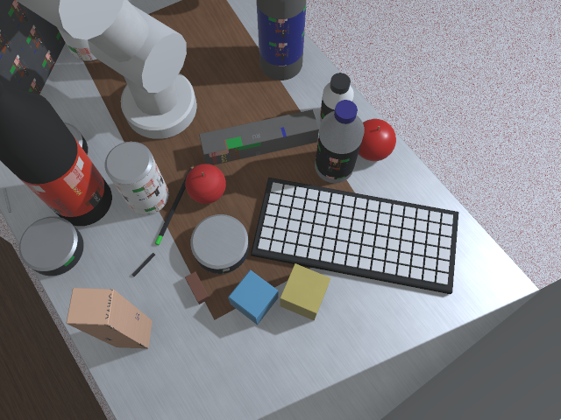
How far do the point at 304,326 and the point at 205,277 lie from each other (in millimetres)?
164

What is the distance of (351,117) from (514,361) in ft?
1.229

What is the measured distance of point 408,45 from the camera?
82.07 inches

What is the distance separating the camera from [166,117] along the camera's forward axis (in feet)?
2.798

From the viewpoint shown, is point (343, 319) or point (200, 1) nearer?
point (343, 319)

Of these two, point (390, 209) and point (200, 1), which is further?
point (200, 1)

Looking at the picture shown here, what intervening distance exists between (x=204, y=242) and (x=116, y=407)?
0.834ft

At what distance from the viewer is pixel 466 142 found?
6.302 ft

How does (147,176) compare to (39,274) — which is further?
(39,274)

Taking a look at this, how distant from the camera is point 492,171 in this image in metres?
1.875

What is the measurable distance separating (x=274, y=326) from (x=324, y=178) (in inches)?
9.72

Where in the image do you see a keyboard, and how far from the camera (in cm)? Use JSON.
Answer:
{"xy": [358, 235], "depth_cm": 79.6}

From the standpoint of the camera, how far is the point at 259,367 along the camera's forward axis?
0.740 meters

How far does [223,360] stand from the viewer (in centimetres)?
74.3

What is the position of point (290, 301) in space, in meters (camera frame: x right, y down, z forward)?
(0.014, 0.125, 0.721)

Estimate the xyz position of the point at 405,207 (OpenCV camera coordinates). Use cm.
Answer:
(19.3, -0.3, 81.4)

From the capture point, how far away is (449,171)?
6.156 feet

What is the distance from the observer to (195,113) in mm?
888

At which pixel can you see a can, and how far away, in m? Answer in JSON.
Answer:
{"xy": [51, 246], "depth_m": 0.770}
